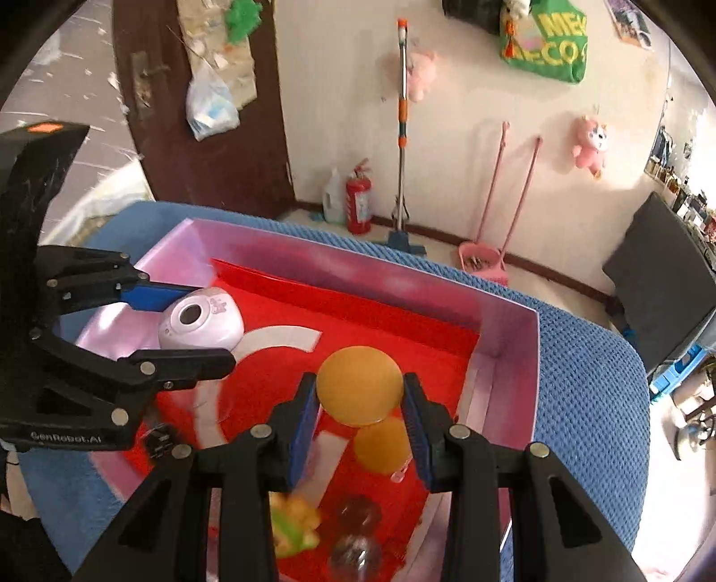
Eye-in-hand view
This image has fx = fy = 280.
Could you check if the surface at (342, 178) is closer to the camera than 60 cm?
No.
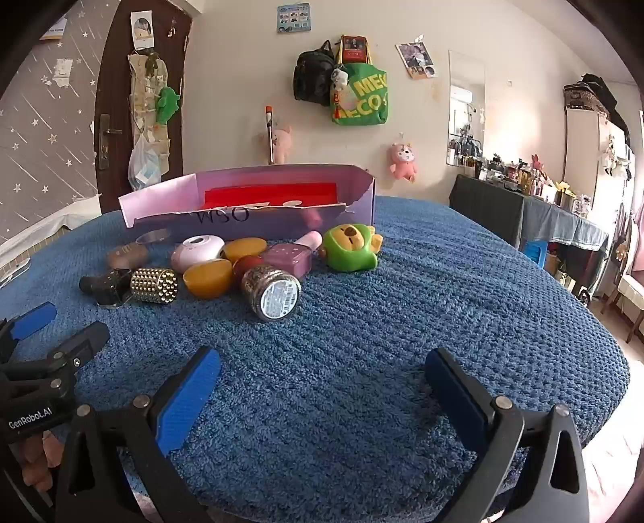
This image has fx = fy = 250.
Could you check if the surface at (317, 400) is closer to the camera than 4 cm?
No.
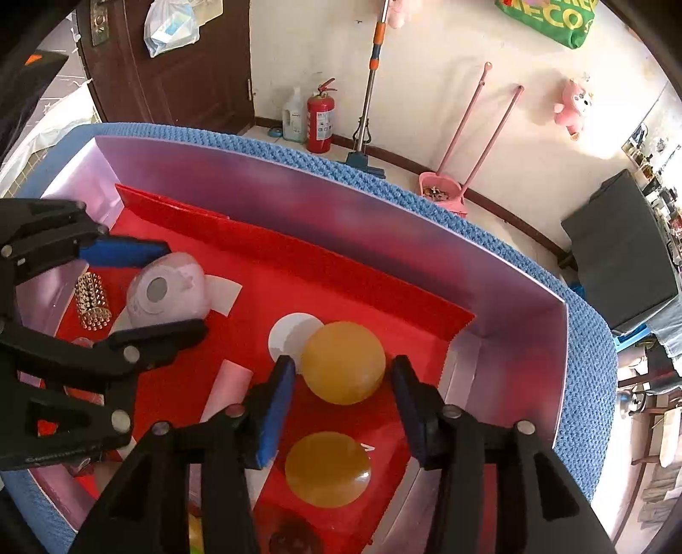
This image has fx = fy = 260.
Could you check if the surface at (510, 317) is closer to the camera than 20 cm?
Yes.
